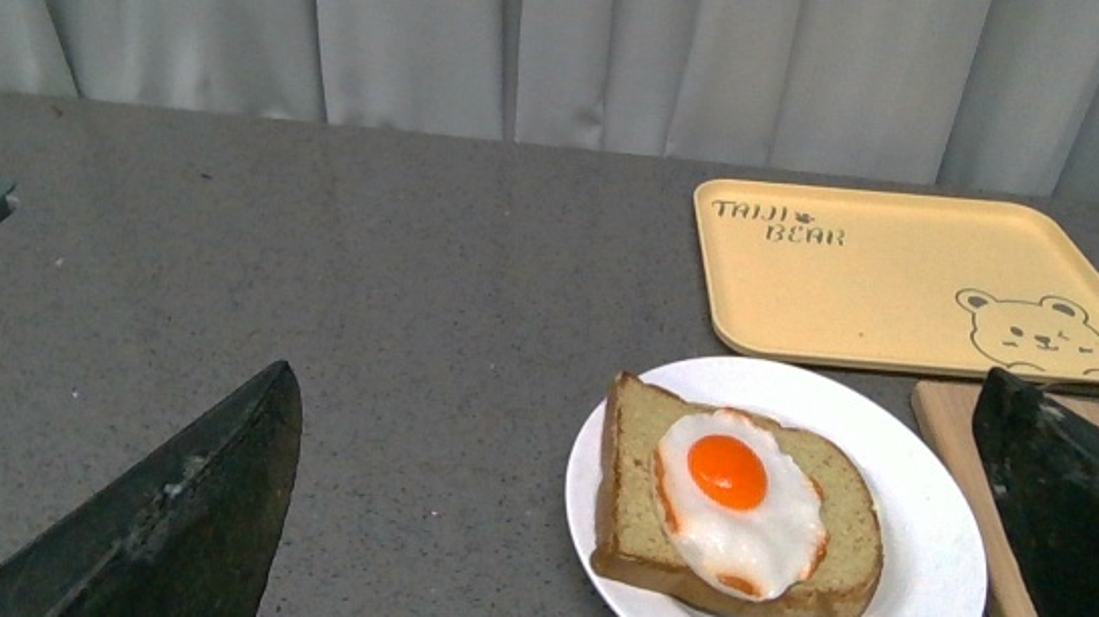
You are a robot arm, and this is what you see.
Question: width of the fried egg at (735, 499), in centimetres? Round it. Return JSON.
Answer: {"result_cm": 9}

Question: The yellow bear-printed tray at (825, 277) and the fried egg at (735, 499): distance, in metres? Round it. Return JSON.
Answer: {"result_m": 0.30}

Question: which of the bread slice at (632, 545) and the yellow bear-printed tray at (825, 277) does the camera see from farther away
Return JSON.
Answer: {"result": "yellow bear-printed tray"}

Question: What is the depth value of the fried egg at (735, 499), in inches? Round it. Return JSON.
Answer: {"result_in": 14}

